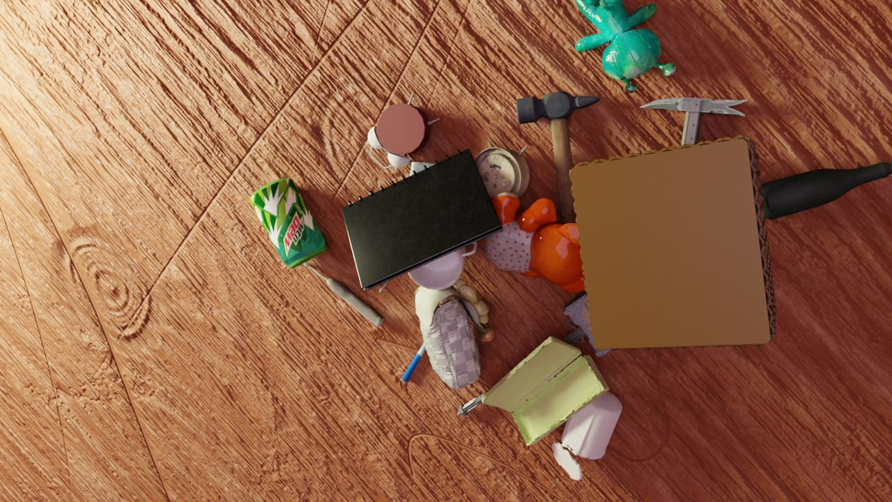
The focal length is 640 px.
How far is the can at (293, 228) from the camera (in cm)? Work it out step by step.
Endpoints: (268, 183), (309, 260)
Actual size ~ 15.3 cm
Apparent size = sqrt((309 - 268)**2 + (260 - 183)**2) = 87 px
Depth = focal length * actual size / apparent size = 640 * 15.3 / 87 = 112.6 cm
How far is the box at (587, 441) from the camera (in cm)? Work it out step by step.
Endpoints: (620, 401), (559, 465)
Actual size ~ 14.6 cm
Apparent size = sqrt((620 - 559)**2 + (465 - 401)**2) = 88 px
Depth = focal length * actual size / apparent size = 640 * 14.6 / 88 = 106.2 cm
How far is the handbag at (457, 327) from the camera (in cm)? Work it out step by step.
Endpoints: (447, 287), (467, 386)
Actual size ~ 16.9 cm
Apparent size = sqrt((467 - 447)**2 + (386 - 287)**2) = 101 px
Depth = focal length * actual size / apparent size = 640 * 16.9 / 101 = 107.1 cm
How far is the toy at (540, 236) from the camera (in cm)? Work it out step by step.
Endpoints: (483, 242), (579, 242)
Actual size ~ 14.9 cm
Apparent size = 579 - 483 = 96 px
Depth = focal length * actual size / apparent size = 640 * 14.9 / 96 = 99.3 cm
